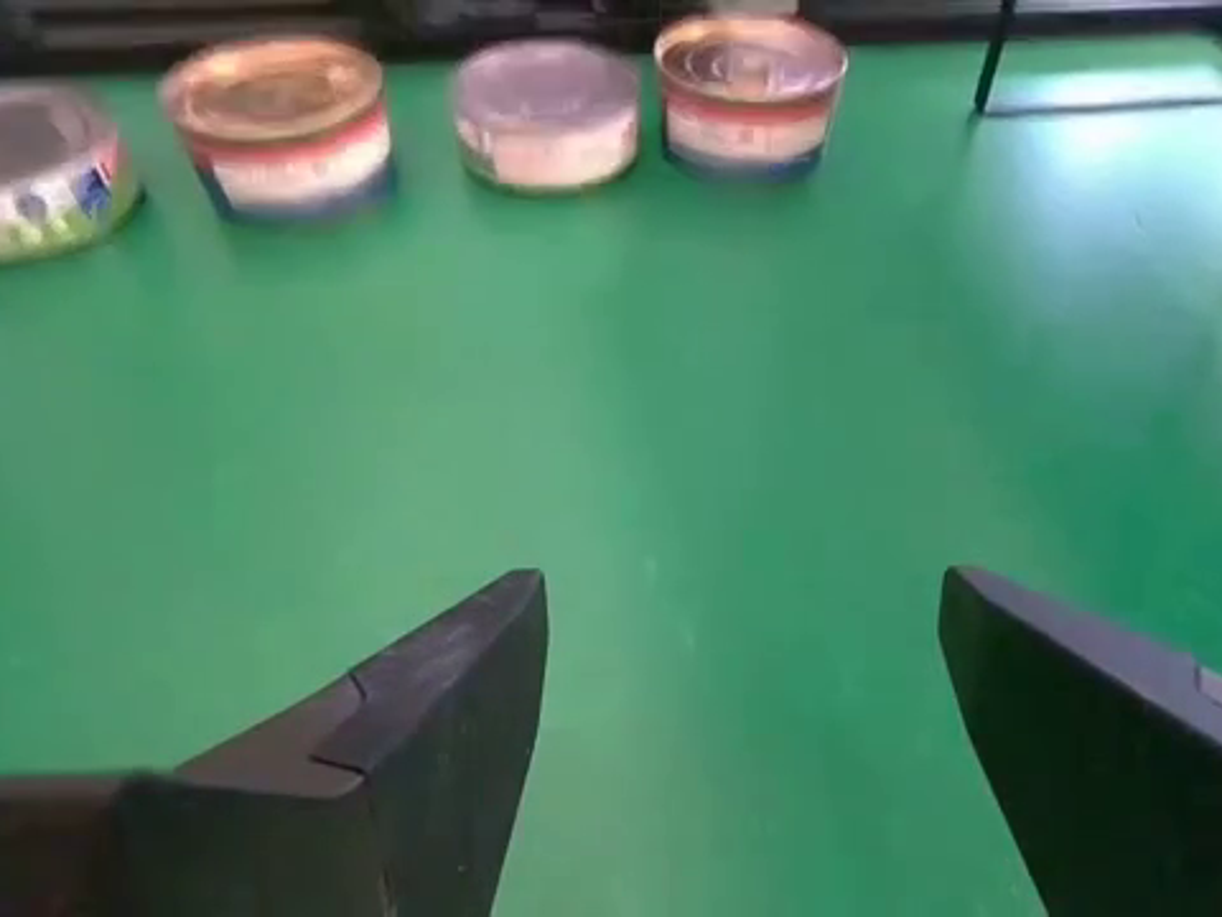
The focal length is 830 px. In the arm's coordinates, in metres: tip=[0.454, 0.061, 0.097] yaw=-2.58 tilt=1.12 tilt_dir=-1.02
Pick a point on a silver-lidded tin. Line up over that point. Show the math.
Silver-lidded tin: pixel (546, 90)
Where the gripper would land: (718, 860)
Offset right in the picture: about -0.068 m
Offset up in the picture: about 0.309 m
Picture right, in the arm's axes = (cos(yaw), sin(yaw)) = (cos(-2.58), sin(-2.58)) = (-0.846, -0.533)
Picture up, in the arm's axes = (-sin(yaw), cos(yaw)) = (0.533, -0.846)
Move = offset right * picture right + offset up * picture up = -0.068 * (-0.846, -0.533) + 0.309 * (0.533, -0.846) = (0.222, -0.225) m
Goal = tip + move = (0.454, 0.061) + (0.222, -0.225) = (0.676, -0.164) m
Distance to move = sqrt(0.222^2 + (-0.225)^2) = 0.316 m
Lined up before moving (within 0.02 m)? 0.316 >= 0.02, so no
